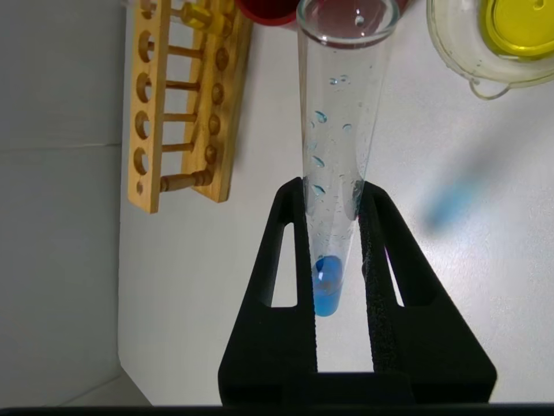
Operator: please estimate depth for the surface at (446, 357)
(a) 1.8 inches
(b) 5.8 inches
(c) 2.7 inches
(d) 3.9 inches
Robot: (c)
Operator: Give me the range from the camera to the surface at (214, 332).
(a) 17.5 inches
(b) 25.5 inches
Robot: (a)
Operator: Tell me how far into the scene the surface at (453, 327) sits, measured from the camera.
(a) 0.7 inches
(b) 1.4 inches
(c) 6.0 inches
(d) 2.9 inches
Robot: (d)
